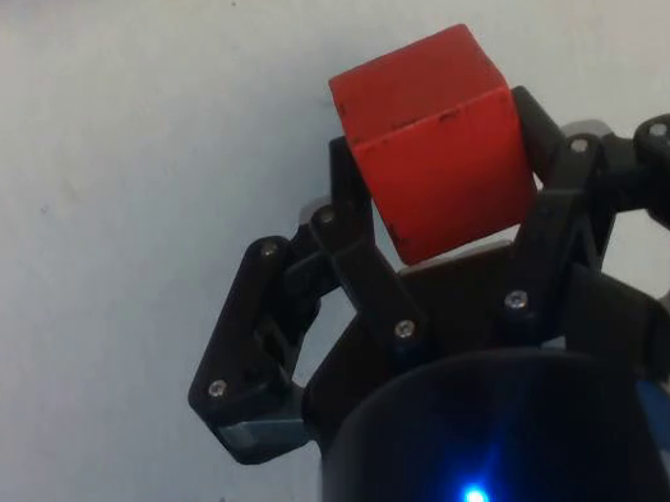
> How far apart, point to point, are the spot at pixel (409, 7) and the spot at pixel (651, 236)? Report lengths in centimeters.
Close to 18.6 centimeters.
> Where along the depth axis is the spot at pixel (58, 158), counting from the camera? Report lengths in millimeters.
The depth is 360 millimeters.
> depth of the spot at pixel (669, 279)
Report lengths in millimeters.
The depth is 432 millimeters.
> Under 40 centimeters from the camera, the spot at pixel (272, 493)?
no
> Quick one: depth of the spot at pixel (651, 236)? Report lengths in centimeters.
I'd say 41.9 centimeters.
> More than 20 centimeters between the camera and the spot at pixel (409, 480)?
no
